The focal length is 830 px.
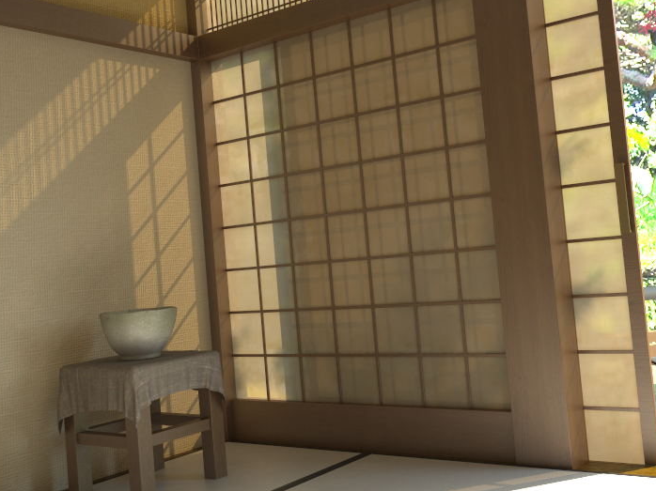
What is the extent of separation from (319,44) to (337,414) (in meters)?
1.97

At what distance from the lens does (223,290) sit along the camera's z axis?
489cm

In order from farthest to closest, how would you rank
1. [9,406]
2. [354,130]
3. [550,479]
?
1. [354,130]
2. [9,406]
3. [550,479]

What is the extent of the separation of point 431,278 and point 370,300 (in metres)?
0.39

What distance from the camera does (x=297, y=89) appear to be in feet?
15.0

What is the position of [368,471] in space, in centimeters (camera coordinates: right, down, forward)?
(19, 103, 384)

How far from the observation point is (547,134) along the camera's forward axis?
370cm

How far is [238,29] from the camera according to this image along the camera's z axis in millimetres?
4687

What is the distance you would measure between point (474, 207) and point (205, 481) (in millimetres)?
1795

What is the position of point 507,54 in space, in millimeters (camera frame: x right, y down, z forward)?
(804, -856, 3705)

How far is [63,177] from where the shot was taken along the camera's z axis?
4.16m

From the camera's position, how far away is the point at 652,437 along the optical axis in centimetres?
358

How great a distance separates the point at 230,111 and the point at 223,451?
1966 millimetres

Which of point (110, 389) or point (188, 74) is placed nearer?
point (110, 389)

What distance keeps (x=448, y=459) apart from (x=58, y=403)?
182 cm

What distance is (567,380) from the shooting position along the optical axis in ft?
11.9

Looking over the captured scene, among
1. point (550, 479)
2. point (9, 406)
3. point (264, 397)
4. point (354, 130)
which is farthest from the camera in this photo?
point (264, 397)

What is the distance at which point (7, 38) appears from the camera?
3.96m

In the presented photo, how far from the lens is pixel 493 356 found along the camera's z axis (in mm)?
3899

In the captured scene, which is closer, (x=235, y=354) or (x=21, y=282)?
(x=21, y=282)

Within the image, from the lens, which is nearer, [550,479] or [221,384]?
[550,479]

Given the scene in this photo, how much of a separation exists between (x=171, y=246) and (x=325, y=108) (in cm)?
117

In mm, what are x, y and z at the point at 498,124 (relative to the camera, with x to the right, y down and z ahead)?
(771, -548, 3743)
